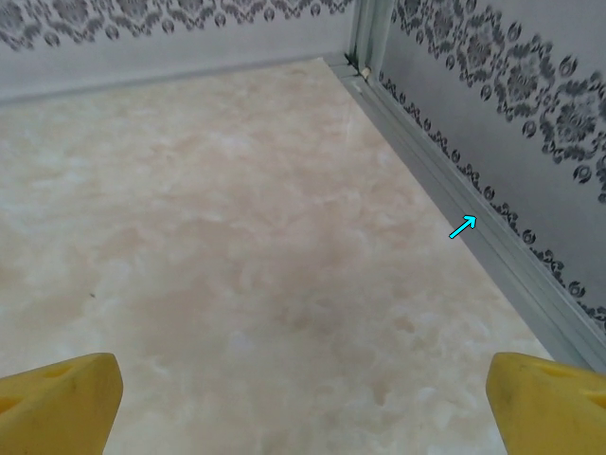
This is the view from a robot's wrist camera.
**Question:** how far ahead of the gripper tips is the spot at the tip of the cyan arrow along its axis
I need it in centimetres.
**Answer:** 23.6cm

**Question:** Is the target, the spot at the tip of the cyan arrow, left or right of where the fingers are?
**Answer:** right

